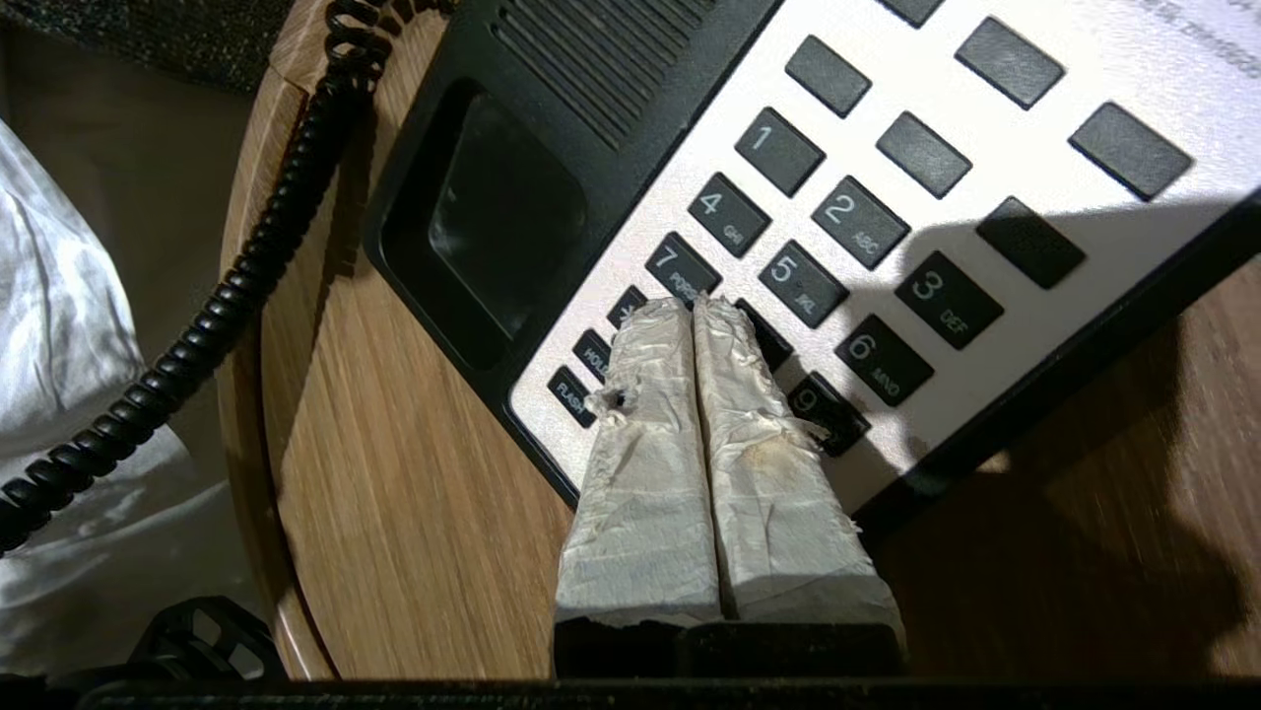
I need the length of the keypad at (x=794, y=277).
about 0.6 inches

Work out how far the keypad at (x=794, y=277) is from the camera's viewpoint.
about 4.7 inches

